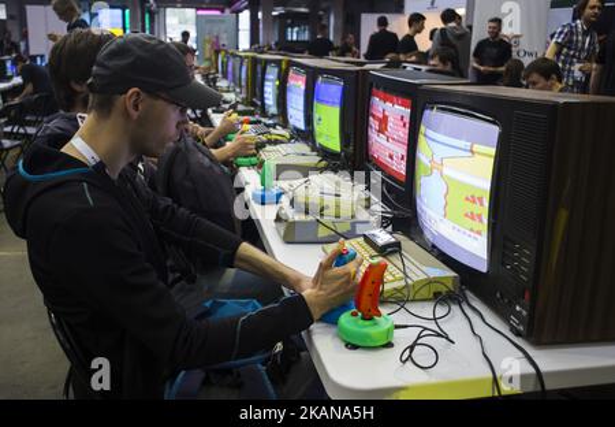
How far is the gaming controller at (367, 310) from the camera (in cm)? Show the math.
Endpoints: (369, 263), (380, 347)
Physical size ≈ 17.8 cm
Size in the image = √((380 - 369)² + (347 - 263)²) = 85 px
Focal length ≈ 570 px
Distance from the camera = focal length · physical size / size in the image = 570 · 17.8 / 85 = 119.4 cm
